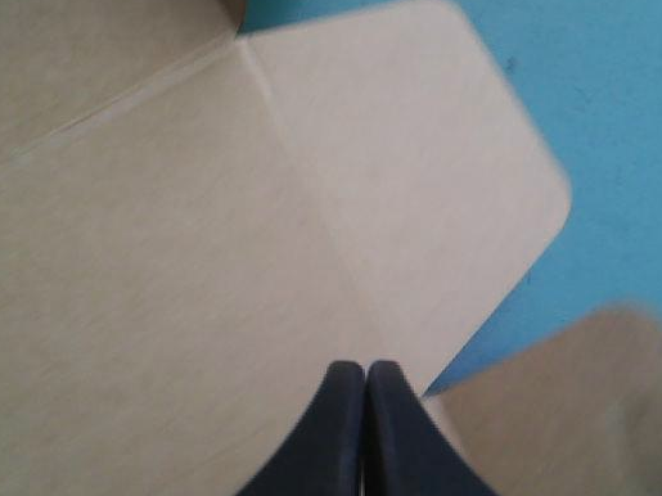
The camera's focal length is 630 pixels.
depth from camera for the point at column 449, row 356
29.4 cm
In three-dimensional space, how far apart are the point at column 161, row 234 and the point at column 274, row 463?
23.3 cm
Please determine how far apart the point at column 456, row 437 and the point at column 449, row 356 are.
3.6 cm
How far is the point at column 286, row 156 from me, looking through this camera?
32.1 cm
Which is farther out, the point at column 274, row 463 or the point at column 161, row 234?
the point at column 161, row 234
